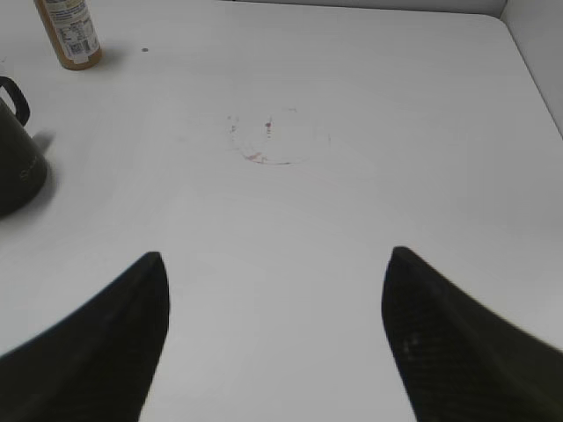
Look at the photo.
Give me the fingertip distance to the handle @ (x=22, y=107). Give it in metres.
Around 0.41 metres.
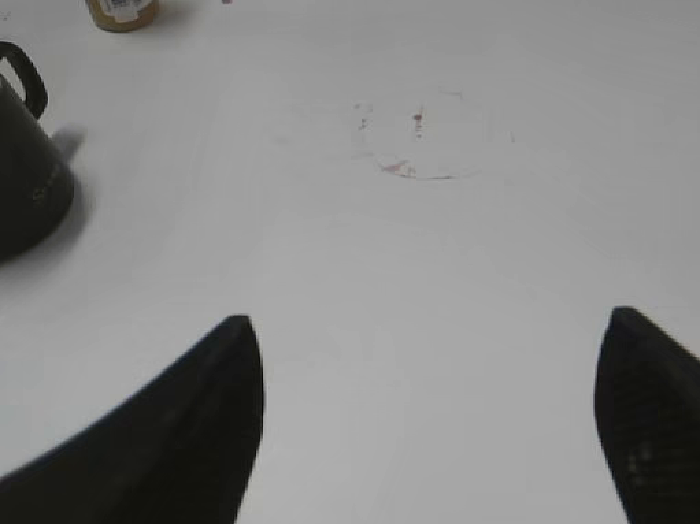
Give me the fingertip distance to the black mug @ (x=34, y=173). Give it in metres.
Around 0.34 metres.
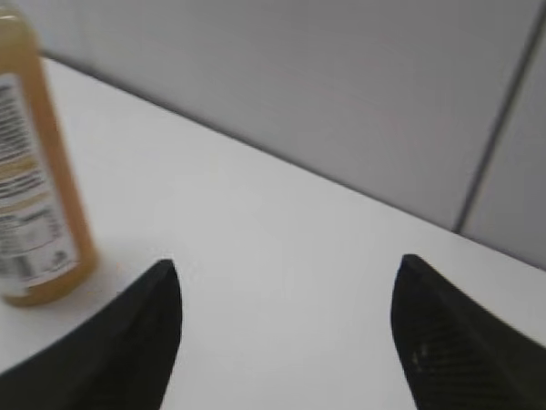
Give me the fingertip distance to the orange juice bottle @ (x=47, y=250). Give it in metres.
Around 0.14 metres.
